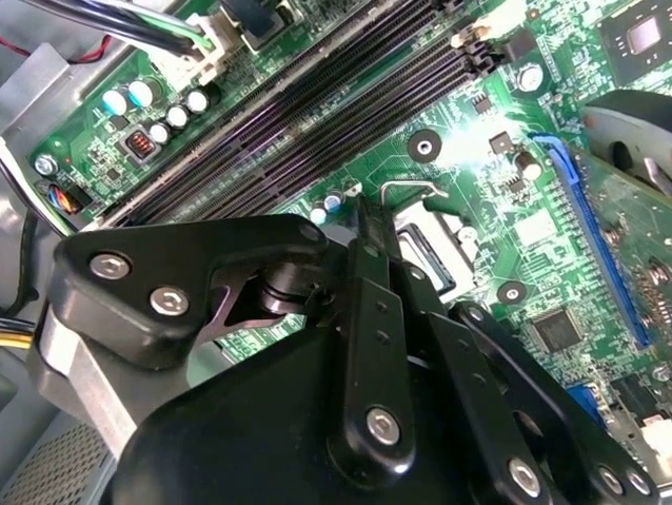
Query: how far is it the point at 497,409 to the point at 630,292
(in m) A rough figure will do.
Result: Close to 0.11 m.
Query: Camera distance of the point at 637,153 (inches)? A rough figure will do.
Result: Somewhere near 4 in.
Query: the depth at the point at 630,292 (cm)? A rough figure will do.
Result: Its depth is about 15 cm.
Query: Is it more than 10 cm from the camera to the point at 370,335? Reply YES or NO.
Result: NO
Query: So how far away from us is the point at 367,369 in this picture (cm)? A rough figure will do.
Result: About 8 cm.
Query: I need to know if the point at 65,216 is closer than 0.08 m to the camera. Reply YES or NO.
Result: NO
